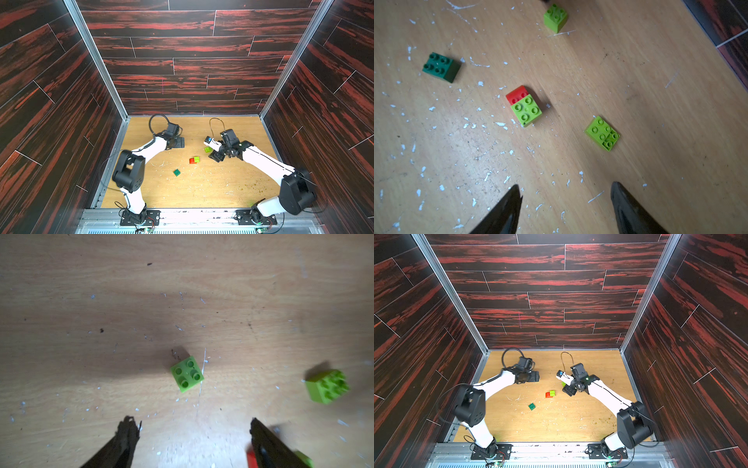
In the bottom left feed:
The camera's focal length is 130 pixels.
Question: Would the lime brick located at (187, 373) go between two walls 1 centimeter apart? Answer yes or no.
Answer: No

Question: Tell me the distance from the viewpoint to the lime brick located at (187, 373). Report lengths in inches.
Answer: Approx. 6.2 inches

